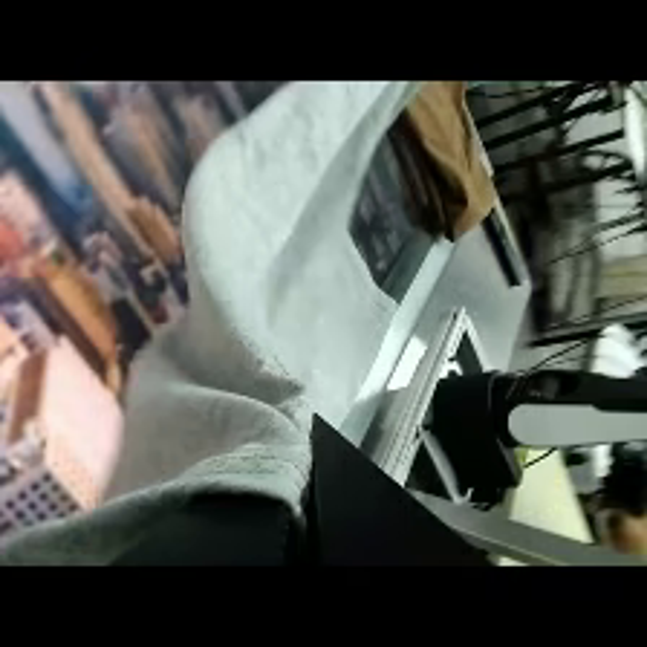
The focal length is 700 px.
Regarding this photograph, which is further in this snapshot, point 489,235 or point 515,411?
point 489,235

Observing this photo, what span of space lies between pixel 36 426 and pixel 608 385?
1.865 ft

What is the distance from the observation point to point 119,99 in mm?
528

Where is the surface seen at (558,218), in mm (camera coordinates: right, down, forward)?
(1458, -660, 3927)

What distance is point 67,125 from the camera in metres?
0.481

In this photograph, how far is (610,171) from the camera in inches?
100.69

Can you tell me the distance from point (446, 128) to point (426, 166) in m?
0.066

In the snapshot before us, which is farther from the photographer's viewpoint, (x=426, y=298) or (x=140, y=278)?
(x=426, y=298)

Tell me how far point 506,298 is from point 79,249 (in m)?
0.859

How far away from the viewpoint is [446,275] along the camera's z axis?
972 millimetres

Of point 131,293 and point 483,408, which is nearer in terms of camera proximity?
point 131,293

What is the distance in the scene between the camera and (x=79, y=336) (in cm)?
45.2

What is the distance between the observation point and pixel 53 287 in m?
0.445

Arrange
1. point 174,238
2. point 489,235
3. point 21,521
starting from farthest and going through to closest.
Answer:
point 489,235 > point 174,238 > point 21,521

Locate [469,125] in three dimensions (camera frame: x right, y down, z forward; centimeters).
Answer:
(24.8, -30.9, 102.4)

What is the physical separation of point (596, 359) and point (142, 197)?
4.526 ft

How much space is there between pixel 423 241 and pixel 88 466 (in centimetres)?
60.6

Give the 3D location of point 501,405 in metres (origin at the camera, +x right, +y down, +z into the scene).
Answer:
(0.223, 0.080, 0.775)

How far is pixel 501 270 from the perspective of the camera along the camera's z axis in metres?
1.169

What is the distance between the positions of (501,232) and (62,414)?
0.911 m

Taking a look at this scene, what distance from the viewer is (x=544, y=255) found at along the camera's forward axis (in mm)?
3863

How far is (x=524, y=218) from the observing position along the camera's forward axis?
371.0cm

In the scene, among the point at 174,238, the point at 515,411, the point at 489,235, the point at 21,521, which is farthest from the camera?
the point at 489,235
